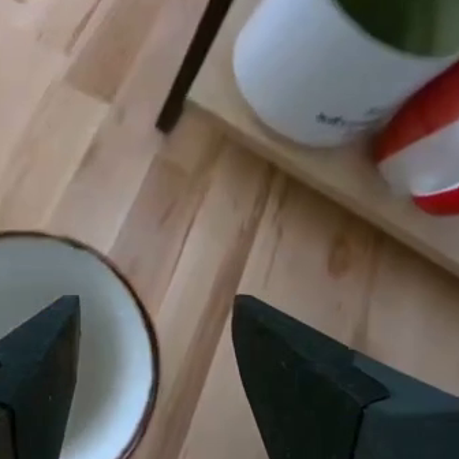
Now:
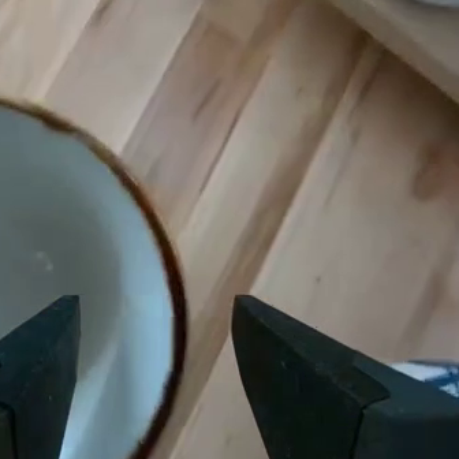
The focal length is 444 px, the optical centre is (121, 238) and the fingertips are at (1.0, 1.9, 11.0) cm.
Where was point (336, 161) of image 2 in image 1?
[269, 250]
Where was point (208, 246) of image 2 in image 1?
[179, 320]
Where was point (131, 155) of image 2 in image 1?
[116, 254]
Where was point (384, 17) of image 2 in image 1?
[280, 156]
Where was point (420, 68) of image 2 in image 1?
[311, 187]
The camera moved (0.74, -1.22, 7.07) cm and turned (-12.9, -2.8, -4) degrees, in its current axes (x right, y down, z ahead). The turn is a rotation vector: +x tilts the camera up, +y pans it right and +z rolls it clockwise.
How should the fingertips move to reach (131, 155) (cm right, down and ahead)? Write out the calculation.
In image 1: (116, 254)
Lens distortion: small
Without the rotation = (116, 254) rotated by (12.9, 2.8, 4) degrees = (140, 153)
Parallax in x = 140 - 131 = 9 px, too small to triangulate
Depth by eye ≈ 21.1 cm
Right of the camera = (x - centre x) * depth / focal length = (131 - 121) * 21.1 / 444 = 0.5 cm
Down from the camera = (y - centre y) * depth / focal length = (155 - 238) * 21.1 / 444 = -3.9 cm
From the fingertips = (right, down, depth) - fingertips = (0.5, -3.9, 21.1) - (1.0, 1.9, 11.0) = (-0.5, -5.8, 10.1) cm
Would the fingertips close on that exact spot? no
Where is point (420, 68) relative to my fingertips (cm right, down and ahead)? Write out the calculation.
In image 1: (311, 187)
Lens distortion: small
Without the rotation = (311, 187) rotated by (12.9, 2.8, 4) degrees = (355, 94)
Parallax in x = 355 - 420 = -65 px
Pixels from centre = 355 - 121 = 234 px
Depth = (focal length * move right - pixels from centre * move ahead) / parallax = (444 * 0.74 - 234 * 7.07) / (-65) = (328.56 - 1654.38) / (-65) = -1325.82 / (-65) = 20.4 cm
Right of the camera ≈ 13.9 cm
Down from the camera ≈ -7.9 cm
From the fingertips = (right, down, depth) - fingertips = (13.9, -7.9, 20.4) - (1.0, 1.9, 11.0) = (12.9, -9.8, 9.4) cm
Would the fingertips close on that exact spot? no
